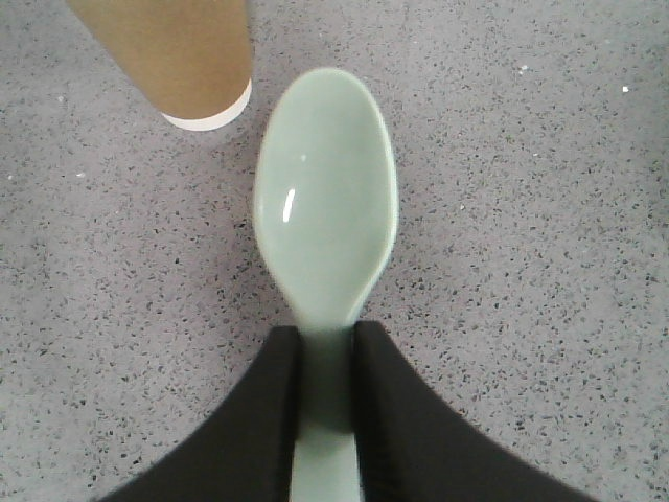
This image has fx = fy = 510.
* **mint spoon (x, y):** (326, 209)
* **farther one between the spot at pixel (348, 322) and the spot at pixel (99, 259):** The spot at pixel (99, 259).
